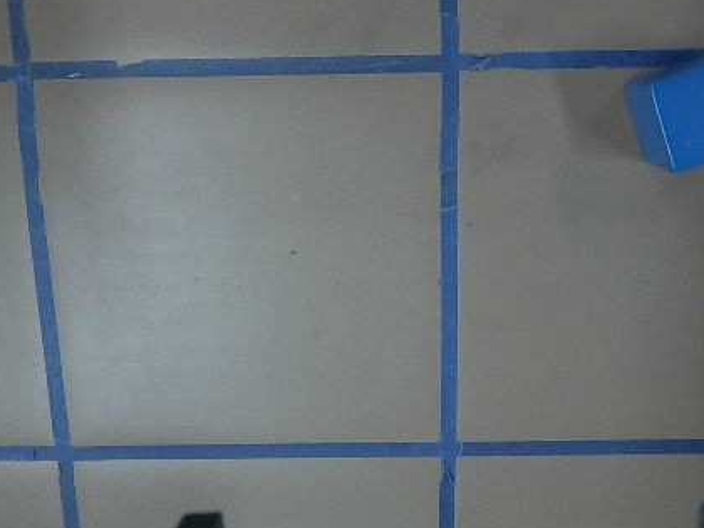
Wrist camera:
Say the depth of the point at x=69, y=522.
52.6 cm, roughly.
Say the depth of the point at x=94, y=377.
50.0 cm, roughly.
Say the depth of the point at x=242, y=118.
45.6 cm, roughly.
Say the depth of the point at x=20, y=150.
46.9 cm, roughly.
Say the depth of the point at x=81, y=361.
49.8 cm, roughly.
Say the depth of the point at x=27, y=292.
49.0 cm, roughly.
